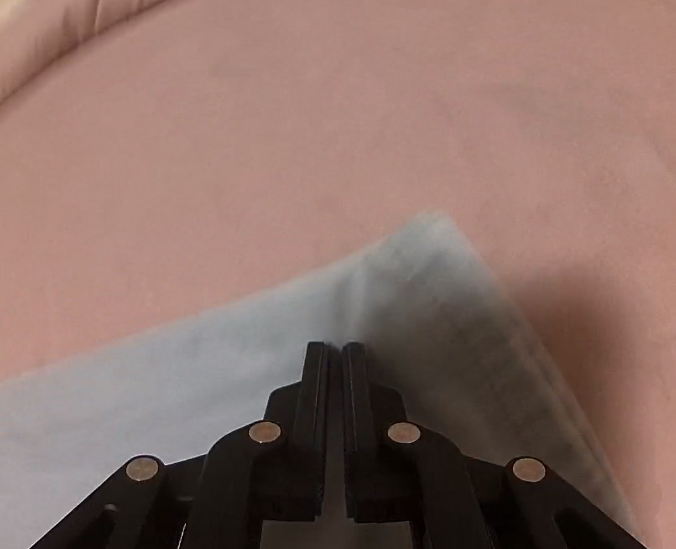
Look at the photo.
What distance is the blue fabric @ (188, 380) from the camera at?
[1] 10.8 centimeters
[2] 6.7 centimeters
1
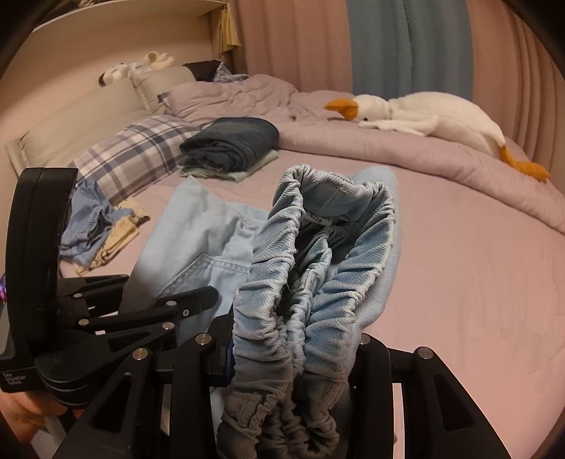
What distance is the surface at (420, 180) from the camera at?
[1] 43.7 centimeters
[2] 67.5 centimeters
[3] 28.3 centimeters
1
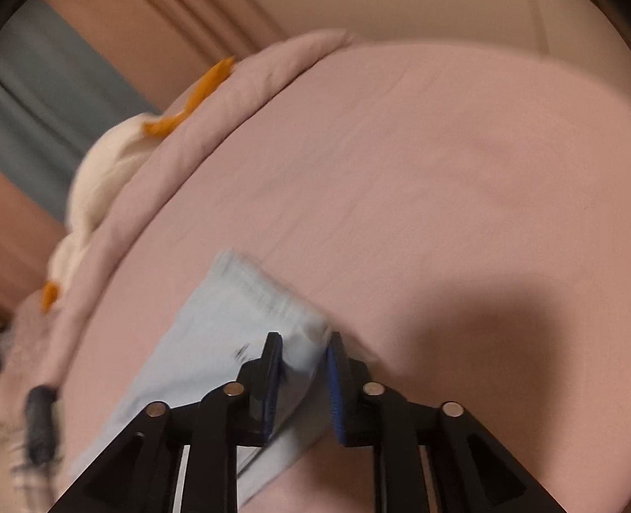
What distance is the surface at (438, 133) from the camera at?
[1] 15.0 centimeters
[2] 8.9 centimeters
1
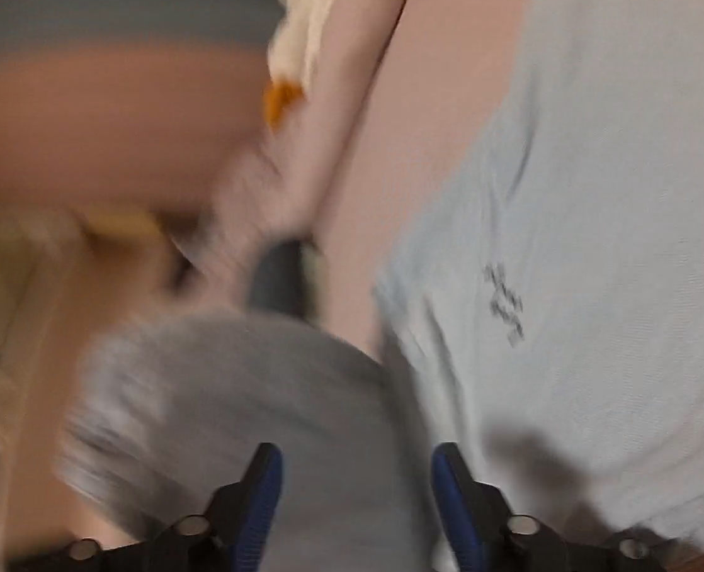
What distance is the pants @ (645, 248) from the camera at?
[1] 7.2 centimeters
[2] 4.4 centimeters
1
